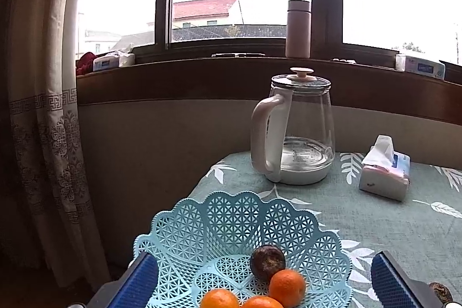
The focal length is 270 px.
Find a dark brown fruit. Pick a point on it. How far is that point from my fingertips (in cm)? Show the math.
Where the fingertips would meet: pixel (262, 249), depth ≈ 13.1 cm
Dark brown fruit: pixel (266, 258), depth ≈ 27.6 cm
Forward = object depth − fingertip depth = 27.6 − 13.1 = 14.5 cm
Right of the fingertips ≈ 0.4 cm
Down from the fingertips ≈ 4.9 cm
Distance = √(forward² + right² + down²) = √(14.5² + 0.4² + 4.9²) = 15.3 cm
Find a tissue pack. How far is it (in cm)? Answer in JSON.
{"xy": [384, 176], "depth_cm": 44.3}
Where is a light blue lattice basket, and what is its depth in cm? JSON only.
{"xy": [201, 245], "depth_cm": 30.5}
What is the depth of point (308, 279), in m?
0.275
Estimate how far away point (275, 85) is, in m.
0.443
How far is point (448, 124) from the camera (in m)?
0.605
